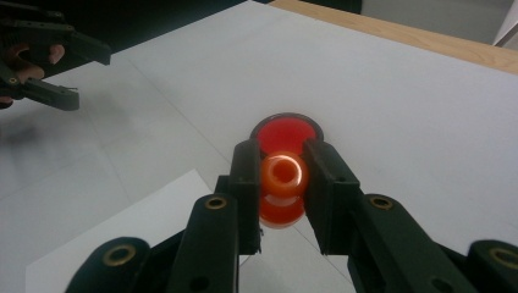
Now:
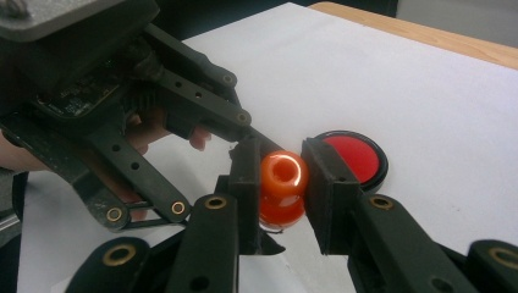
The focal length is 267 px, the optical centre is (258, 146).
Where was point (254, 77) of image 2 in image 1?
[213, 71]
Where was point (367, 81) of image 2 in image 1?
[314, 69]
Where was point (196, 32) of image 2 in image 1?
[160, 31]
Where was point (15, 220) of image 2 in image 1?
out of view
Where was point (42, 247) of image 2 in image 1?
[8, 237]
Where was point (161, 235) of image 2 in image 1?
[123, 215]
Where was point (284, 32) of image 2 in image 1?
[242, 28]
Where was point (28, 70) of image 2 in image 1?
out of view
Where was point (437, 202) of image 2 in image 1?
[365, 168]
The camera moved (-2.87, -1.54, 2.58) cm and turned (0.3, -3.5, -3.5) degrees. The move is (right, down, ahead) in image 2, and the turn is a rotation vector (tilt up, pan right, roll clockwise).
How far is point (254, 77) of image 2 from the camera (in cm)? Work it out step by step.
Match in image 1: (213, 71)
Lens distortion: small
Corrected for the turn = (213, 71) rotated by (-0.3, 3.5, 3.5) degrees = (234, 71)
Parallax in x = 234 − 254 = -20 px
Pixels from centre = 234 − 258 = -24 px
Depth = (focal length × move right − pixels from centre × move ahead) ÷ parallax = (267 × (-2.87) − (-24) × 2.58) ÷ (-20) = (-766.29 − (-61.92)) ÷ (-20) = -704.37 ÷ (-20) = 35.2 cm
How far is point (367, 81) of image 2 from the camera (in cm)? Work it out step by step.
Match in image 1: (314, 69)
Lens distortion: small
Corrected for the turn = (314, 69) rotated by (-0.3, 3.5, 3.5) degrees = (336, 73)
Parallax in x = 336 − 367 = -31 px
Pixels from centre = 336 − 258 = 78 px
Depth = (focal length × move right − pixels from centre × move ahead) ÷ parallax = (267 × (-2.87) − 78 × 2.58) ÷ (-31) = (-766.29 − 201.24) ÷ (-31) = -967.53 ÷ (-31) = 31.2 cm
